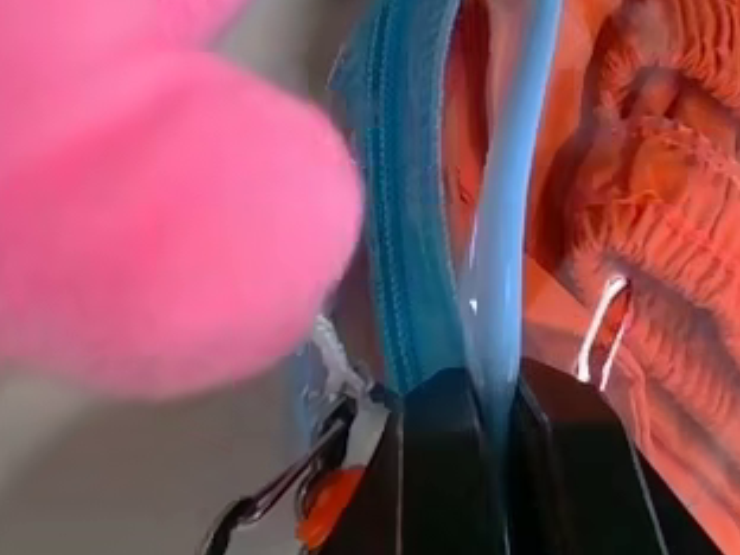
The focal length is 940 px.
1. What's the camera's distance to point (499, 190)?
10.1 cm
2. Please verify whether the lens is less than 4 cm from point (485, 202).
No
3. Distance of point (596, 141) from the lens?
13.1 cm
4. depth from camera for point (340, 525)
6.8 cm
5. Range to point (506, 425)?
8.4 cm
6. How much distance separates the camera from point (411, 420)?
7.7 cm
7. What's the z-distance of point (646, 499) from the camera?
6.8 cm
